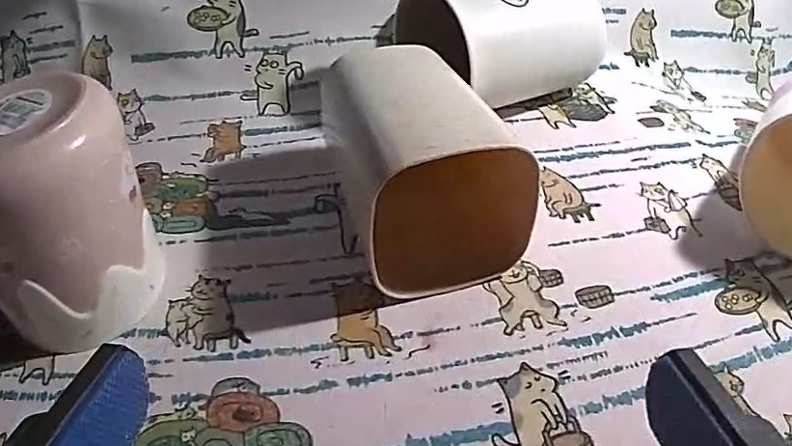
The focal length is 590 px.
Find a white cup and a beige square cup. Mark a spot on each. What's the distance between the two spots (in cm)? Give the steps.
White cup: pixel (516, 37), depth ≈ 30.9 cm
Beige square cup: pixel (441, 189), depth ≈ 21.4 cm
Offset in the image plane ≈ 9.4 cm
Depth offset = 30.9 - 21.4 = 9.5 cm
Straight-line distance = sqrt(offset in the image plane^2 + depth offset^2) = sqrt(9.4^2 + 9.5^2) = 13.4 cm
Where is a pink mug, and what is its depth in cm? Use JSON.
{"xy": [34, 176], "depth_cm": 17.2}
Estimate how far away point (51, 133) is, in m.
0.179
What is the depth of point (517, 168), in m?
0.216
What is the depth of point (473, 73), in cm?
30.0
